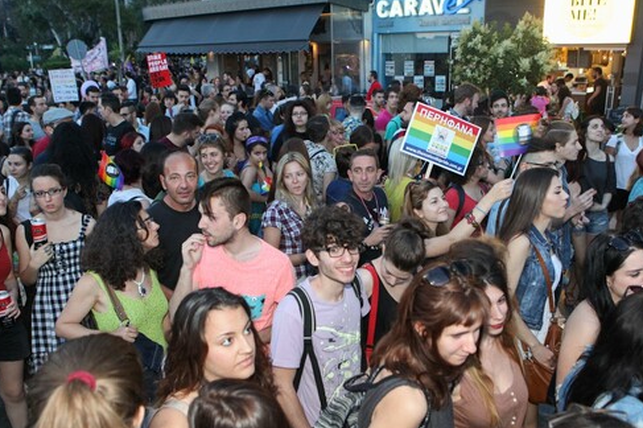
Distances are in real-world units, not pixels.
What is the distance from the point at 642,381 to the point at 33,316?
11.4 feet

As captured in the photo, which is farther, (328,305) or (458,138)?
(458,138)

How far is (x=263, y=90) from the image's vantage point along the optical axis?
1053 centimetres

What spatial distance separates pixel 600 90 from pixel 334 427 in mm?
12635

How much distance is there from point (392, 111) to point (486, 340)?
7.39 meters

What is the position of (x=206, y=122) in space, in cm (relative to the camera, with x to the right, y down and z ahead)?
(-175, -140, 792)

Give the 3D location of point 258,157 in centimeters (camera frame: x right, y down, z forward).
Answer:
(-72, -64, 590)

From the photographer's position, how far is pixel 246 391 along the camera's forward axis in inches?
68.0

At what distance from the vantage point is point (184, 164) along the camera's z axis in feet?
12.8

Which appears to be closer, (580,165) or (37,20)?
(580,165)

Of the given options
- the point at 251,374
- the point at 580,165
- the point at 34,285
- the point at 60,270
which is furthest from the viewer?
the point at 580,165

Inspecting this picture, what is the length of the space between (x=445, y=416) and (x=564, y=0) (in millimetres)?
15677

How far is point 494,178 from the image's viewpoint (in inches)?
212

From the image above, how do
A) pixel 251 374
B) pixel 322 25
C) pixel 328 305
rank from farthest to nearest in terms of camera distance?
pixel 322 25, pixel 328 305, pixel 251 374

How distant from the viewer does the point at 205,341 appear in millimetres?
2151

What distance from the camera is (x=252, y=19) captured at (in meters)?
20.1

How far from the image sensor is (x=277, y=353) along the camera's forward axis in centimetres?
252

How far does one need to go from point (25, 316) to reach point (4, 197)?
1136mm

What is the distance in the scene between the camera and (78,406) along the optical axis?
1507 millimetres

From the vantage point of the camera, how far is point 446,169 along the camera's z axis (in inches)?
189

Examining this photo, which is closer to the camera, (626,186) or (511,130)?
(511,130)

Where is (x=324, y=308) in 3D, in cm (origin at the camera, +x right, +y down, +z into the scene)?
(1, 48, 259)

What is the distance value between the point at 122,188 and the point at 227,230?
8.31 feet
